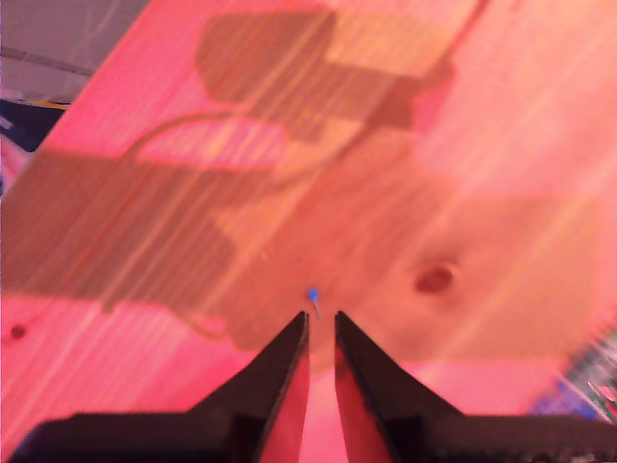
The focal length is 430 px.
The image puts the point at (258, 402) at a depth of 8 cm.
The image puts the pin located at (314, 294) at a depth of 18 cm.
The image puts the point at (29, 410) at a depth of 18 cm.
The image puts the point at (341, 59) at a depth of 17 cm.
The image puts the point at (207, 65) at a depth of 16 cm.
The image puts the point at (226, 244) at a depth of 17 cm.
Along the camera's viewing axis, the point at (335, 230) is 17 cm out.
